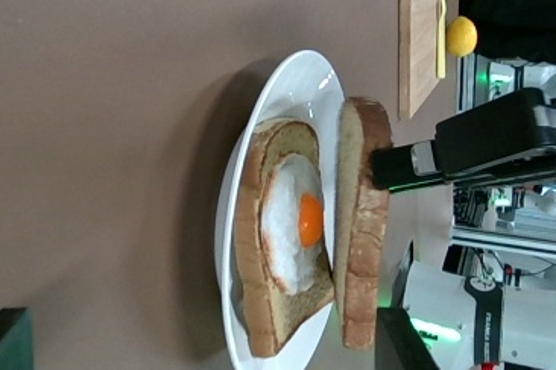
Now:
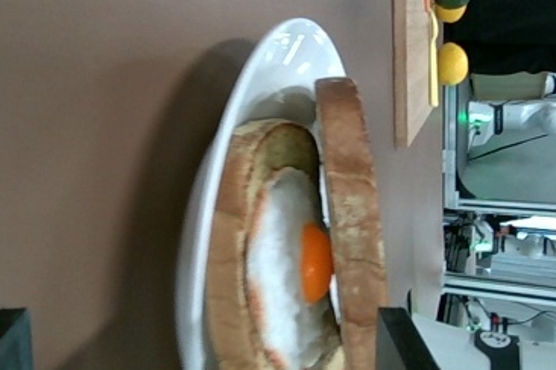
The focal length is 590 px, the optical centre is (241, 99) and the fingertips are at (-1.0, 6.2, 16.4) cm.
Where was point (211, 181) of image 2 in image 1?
[238, 169]
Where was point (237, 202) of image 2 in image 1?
[255, 180]
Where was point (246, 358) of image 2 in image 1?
[260, 282]
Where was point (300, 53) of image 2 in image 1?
[306, 74]
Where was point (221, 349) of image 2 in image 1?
[243, 276]
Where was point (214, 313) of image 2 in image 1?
[239, 252]
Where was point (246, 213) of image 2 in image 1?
[261, 187]
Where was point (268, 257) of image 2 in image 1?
[275, 216]
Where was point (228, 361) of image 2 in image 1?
[248, 284]
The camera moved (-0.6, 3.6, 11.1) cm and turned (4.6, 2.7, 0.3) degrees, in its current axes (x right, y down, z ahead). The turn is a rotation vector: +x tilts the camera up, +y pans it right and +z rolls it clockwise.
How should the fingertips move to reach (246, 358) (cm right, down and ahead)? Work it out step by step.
Match in image 1: (260, 282)
Lens distortion: small, but the parallax is too slight for a reliable depth
Depth by eye ≈ 22.2 cm
Right of the camera = (x - centre x) * depth / focal length = (246 - 241) * 22.2 / 590 = 0.2 cm
Down from the camera = (y - centre y) * depth / focal length = (358 - 99) * 22.2 / 590 = 9.7 cm
Offset = (right, down, depth) - fingertips = (0.2, 9.7, 22.2) - (-1.0, 6.2, 16.4) = (1.2, 3.5, 5.8) cm
Between the fingers? no
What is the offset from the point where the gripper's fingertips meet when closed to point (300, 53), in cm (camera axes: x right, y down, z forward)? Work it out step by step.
Match in image 1: (306, 74)
Lens distortion: small
Corrected for the turn = (306, 74) rotated by (-4.6, -2.7, -0.3) degrees = (278, 121)
Disparity in y = 121 - 53 = 68 px
Pixels from centre = 121 - 99 = 22 px
Depth = (focal length * move down - pixels from centre * move ahead) / disparity = (590 * 3.6 - 22 * 11.1) / 68 = (2124 - 244.2) / 68 = 1879.8 / 68 = 27.6 cm
Right of the camera = (x - centre x) * depth / focal length = (300 - 241) * 27.6 / 590 = 2.8 cm
Down from the camera = (y - centre y) * depth / focal length = (53 - 99) * 27.6 / 590 = -2.2 cm
Offset = (right, down, depth) - fingertips = (2.8, -2.2, 27.6) - (-1.0, 6.2, 16.4) = (3.8, -8.4, 11.2) cm
Between the fingers? no
